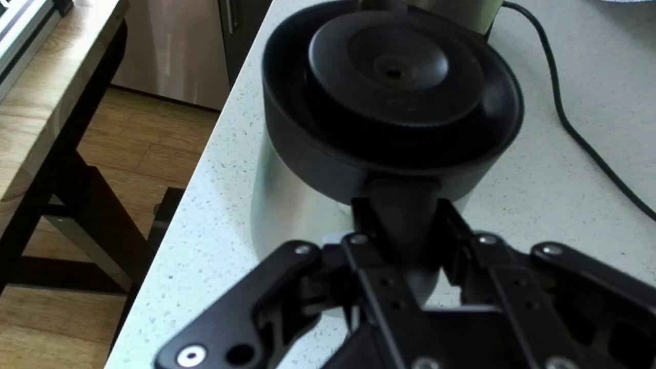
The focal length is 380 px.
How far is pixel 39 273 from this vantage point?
1034 millimetres

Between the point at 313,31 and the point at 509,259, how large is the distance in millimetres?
139

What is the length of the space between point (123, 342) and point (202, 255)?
0.079 m

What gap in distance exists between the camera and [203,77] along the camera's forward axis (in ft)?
4.153

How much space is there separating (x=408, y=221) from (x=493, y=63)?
0.100 metres

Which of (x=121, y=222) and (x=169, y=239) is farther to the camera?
(x=121, y=222)

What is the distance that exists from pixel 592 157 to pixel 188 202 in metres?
0.427

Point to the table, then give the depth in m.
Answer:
(558,205), 0.379 m

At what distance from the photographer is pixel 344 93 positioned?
0.505 feet

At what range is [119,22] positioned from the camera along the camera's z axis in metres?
0.633

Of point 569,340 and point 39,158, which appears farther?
point 39,158

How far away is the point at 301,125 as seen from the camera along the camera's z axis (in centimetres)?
15.2

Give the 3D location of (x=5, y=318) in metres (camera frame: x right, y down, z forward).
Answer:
(-0.903, 0.366, 1.045)

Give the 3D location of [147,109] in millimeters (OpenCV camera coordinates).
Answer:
(-701, -292, 1441)

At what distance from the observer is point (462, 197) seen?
16.8 cm

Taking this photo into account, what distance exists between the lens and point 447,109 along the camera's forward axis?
15.3cm

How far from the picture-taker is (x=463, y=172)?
0.147 meters
